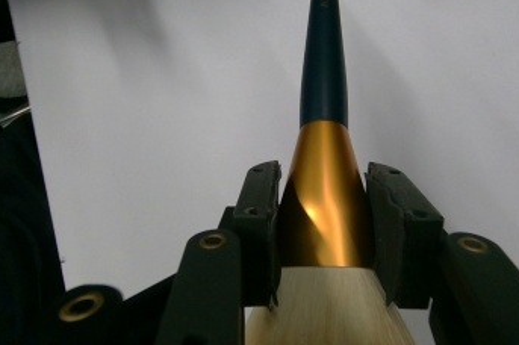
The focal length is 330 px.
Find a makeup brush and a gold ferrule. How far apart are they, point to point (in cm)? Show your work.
Makeup brush: at (332, 310), depth ≈ 6.8 cm
Gold ferrule: at (324, 224), depth ≈ 8.0 cm
Offset in the image plane ≈ 1.6 cm
Depth offset = 8.0 − 6.8 = 1.2 cm
Distance = √(offset in the image plane² + depth offset²) = √(1.6² + 1.2²) = 2.0 cm
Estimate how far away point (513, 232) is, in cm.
16.6
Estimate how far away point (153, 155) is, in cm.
21.5
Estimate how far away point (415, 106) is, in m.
0.200
